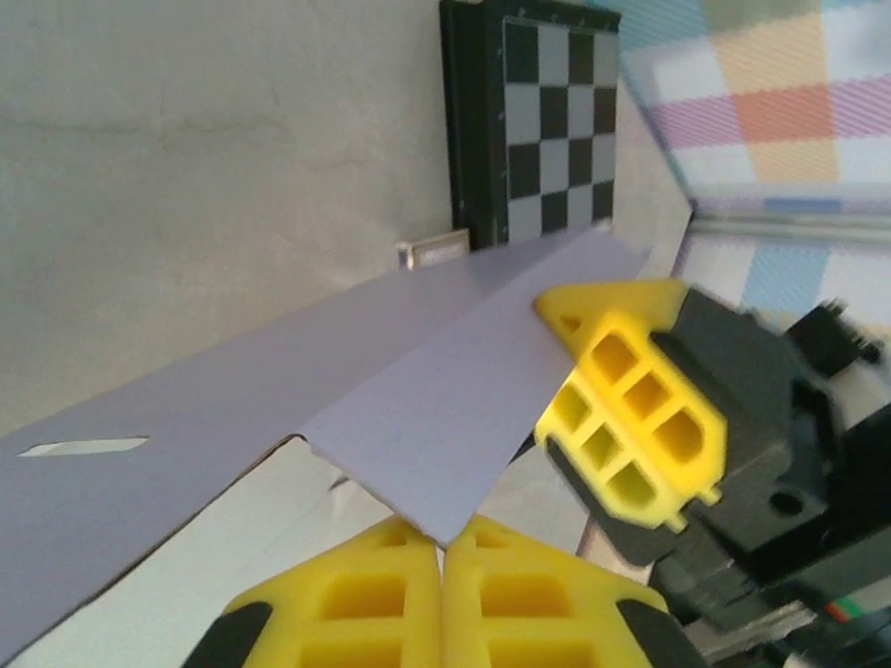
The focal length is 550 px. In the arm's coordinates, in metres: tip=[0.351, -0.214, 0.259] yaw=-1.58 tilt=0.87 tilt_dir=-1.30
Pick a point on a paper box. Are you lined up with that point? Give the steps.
Paper box: pixel (419, 404)
Going straight down, the gripper lands at: (43, 335)
Offset right in the picture ≈ 0.012 m
Offset up in the picture ≈ 0.018 m, ignoring height (the point only appears below the landing spot because of the viewpoint)
Picture right, in the arm's axes = (cos(yaw), sin(yaw)) = (cos(-1.58), sin(-1.58)) = (-0.009, -1.000)
Picture up, in the arm's axes = (-sin(yaw), cos(yaw)) = (1.000, -0.009)
Move = offset right × picture right + offset up × picture up = 0.012 × (-0.009, -1.000) + 0.018 × (1.000, -0.009) = (0.018, -0.012) m
New position = tip + move = (0.351, -0.214) + (0.018, -0.012) = (0.369, -0.226) m
Length of the move = √(0.018² + (-0.012)²) = 0.022 m
Lined up (within 0.02 m)? 0.022 ≥ 0.02, so no
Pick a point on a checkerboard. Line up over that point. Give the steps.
Checkerboard: pixel (550, 113)
Going straight down, the gripper lands at: (43, 335)
Offset right in the picture ≈ 0.332 m
Offset up in the picture ≈ 0.122 m
Picture right, in the arm's axes = (cos(yaw), sin(yaw)) = (cos(-1.58), sin(-1.58)) = (-0.009, -1.000)
Picture up, in the arm's axes = (-sin(yaw), cos(yaw)) = (1.000, -0.009)
Move = offset right × picture right + offset up × picture up = 0.332 × (-0.009, -1.000) + 0.122 × (1.000, -0.009) = (0.119, -0.333) m
New position = tip + move = (0.351, -0.214) + (0.119, -0.333) = (0.470, -0.547) m
Length of the move = √(0.119² + (-0.333)²) = 0.354 m
Lined up before moving (within 0.02 m)? 0.354 ≥ 0.02, so no
